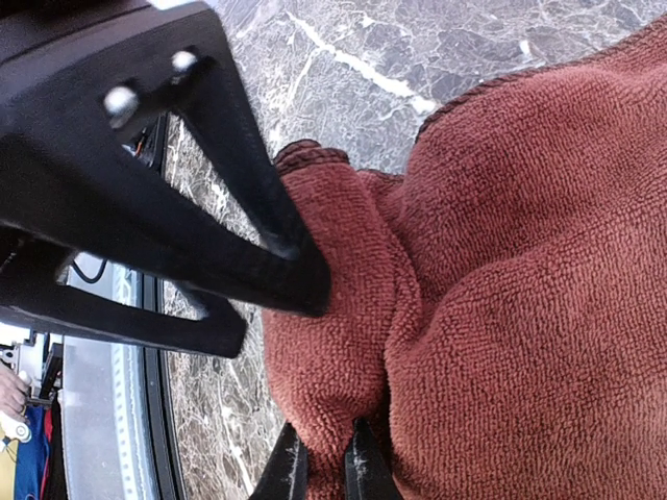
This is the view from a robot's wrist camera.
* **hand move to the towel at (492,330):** Right: 4 centimeters / up: 4 centimeters / back: 0 centimeters
